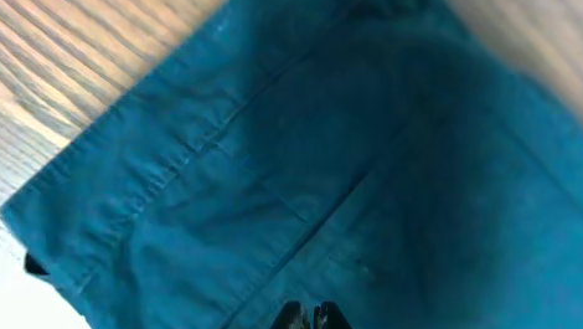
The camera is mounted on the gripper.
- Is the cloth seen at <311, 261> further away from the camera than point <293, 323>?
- Yes
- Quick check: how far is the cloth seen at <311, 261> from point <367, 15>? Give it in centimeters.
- approx 12.8 cm
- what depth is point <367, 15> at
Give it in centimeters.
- Approximately 20.3 cm.
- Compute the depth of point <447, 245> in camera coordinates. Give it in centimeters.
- Looks like 22.1 cm.
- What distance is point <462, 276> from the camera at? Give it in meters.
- That's 0.224 m.
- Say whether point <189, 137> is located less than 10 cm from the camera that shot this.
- No
